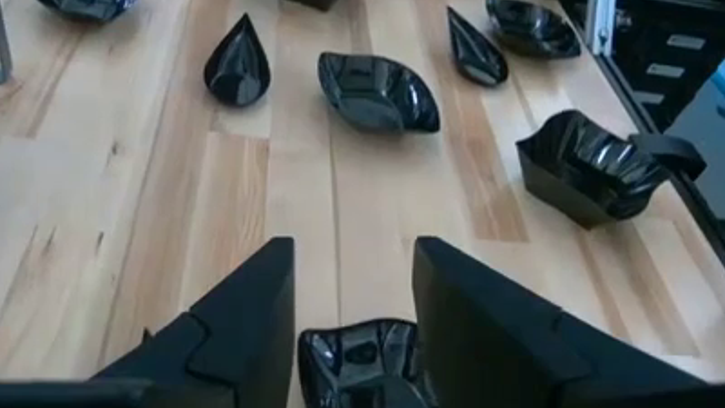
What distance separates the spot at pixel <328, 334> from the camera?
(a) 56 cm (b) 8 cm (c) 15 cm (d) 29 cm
d
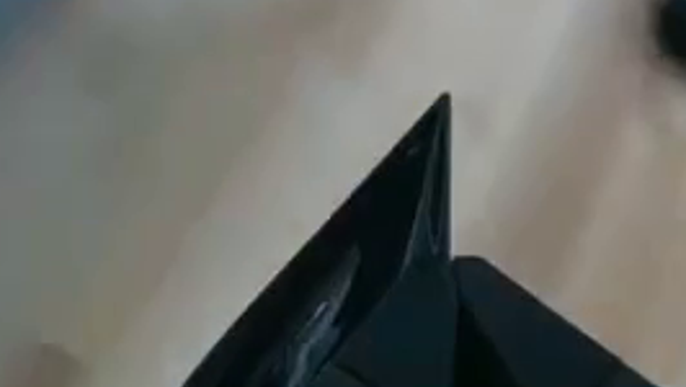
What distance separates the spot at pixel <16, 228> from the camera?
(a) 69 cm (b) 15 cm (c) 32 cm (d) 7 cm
c
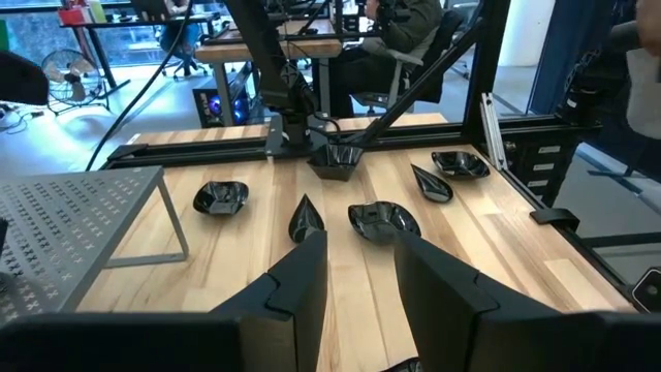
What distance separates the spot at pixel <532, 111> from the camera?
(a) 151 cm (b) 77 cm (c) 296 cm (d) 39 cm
c
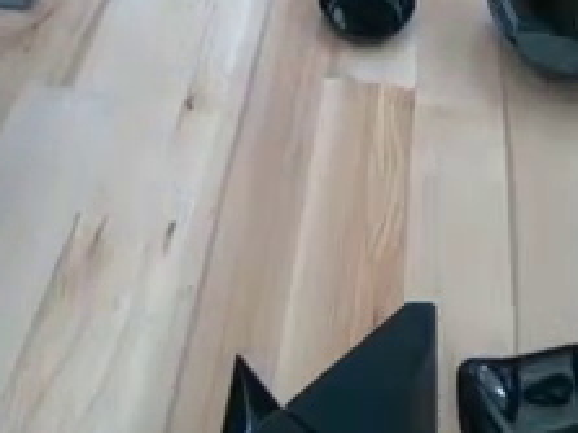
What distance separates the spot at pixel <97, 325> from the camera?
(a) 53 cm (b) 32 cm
b
